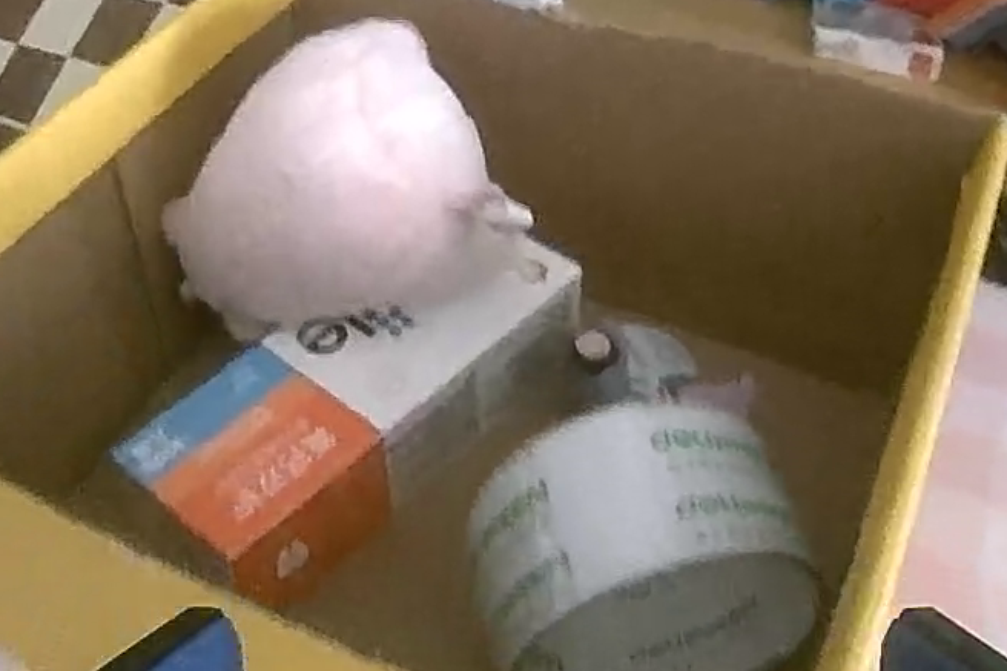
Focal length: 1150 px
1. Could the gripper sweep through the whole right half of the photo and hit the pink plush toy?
no
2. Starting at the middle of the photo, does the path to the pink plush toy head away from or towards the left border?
towards
